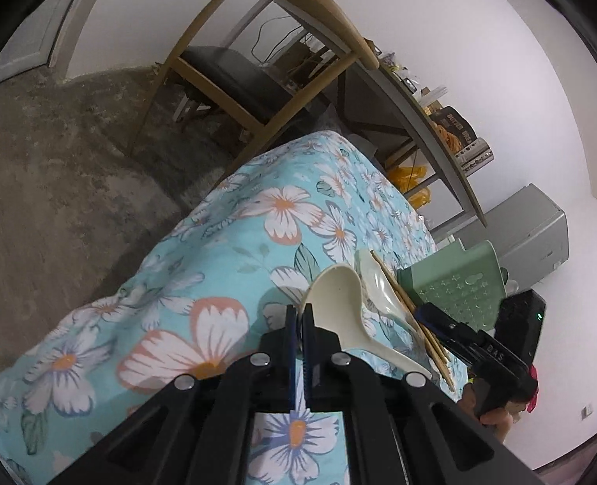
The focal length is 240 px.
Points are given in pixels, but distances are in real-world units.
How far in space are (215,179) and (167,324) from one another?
87.3cm

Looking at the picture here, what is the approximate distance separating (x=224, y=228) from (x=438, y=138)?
0.736m

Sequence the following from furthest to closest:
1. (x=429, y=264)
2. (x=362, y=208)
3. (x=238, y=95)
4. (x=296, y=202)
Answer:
(x=238, y=95), (x=362, y=208), (x=429, y=264), (x=296, y=202)

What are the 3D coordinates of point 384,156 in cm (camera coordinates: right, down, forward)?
(60.1, -60.9, 152.2)

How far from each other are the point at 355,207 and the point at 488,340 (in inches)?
9.23

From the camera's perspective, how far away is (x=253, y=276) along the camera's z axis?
0.443 ft

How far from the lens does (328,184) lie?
0.264 meters

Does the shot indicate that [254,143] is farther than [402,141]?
No

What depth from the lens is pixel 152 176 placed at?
0.668 m

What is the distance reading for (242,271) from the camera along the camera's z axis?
13.3cm

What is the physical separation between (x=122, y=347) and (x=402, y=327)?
0.263 m

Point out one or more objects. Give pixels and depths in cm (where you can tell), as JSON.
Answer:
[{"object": "wooden chair", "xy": [225, 71], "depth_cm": 48.2}, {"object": "green holder", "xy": [458, 289], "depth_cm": 26.1}, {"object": "cream spoon", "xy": [337, 305], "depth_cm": 14.9}, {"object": "worktop", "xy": [225, 242], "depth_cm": 14.4}, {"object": "grey box", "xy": [536, 226]}]

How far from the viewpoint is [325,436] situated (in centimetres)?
10.3

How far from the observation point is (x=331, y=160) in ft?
1.062

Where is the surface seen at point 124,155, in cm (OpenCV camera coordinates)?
(-58.3, -30.2, 61.0)

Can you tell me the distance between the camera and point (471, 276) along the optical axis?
243 millimetres

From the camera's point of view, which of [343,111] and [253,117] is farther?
[343,111]

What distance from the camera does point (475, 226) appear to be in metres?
1.833
